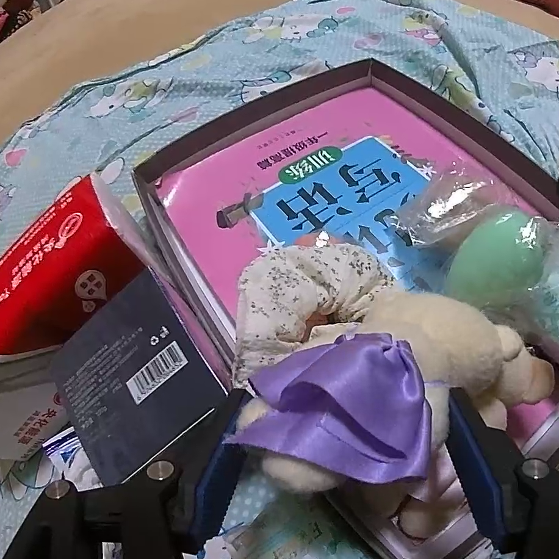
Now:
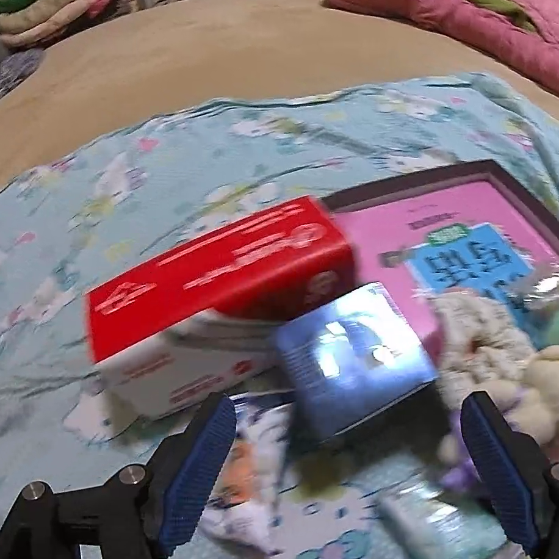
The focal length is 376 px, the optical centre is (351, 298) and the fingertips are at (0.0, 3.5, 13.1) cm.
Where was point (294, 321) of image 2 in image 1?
[71, 340]
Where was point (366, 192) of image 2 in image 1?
[199, 140]
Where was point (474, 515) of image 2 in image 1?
out of view
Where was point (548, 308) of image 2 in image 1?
[448, 240]
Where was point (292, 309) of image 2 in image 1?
[66, 325]
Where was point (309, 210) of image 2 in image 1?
[77, 197]
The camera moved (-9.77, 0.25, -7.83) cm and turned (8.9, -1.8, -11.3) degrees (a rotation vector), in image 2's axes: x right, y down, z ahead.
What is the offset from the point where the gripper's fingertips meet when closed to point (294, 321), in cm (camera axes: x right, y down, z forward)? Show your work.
Match in image 1: (71, 340)
Lens distortion: too large to triangulate
Depth: about 21.8 cm
Right of the camera = (x - centre x) * depth / focal length = (294 - 351) * 21.8 / 376 = -3.3 cm
Down from the camera = (y - centre y) * depth / focal length = (321 - 298) * 21.8 / 376 = 1.3 cm
Offset = (right, down, depth) - fingertips = (-3.3, 1.3, 21.8) - (0.0, 3.5, 13.1) = (-3.3, -2.2, 8.7) cm
Would the fingertips close on that exact spot? no
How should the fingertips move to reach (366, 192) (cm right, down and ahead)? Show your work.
Match in image 1: (199, 140)
Lens distortion: too large to triangulate
Depth: about 34.4 cm
Right of the camera: about 1.4 cm
Down from the camera: about -10.0 cm
Offset = (right, down, depth) - fingertips = (1.4, -10.0, 34.4) - (0.0, 3.5, 13.1) = (1.4, -13.5, 21.3) cm
Would the fingertips close on that exact spot? no
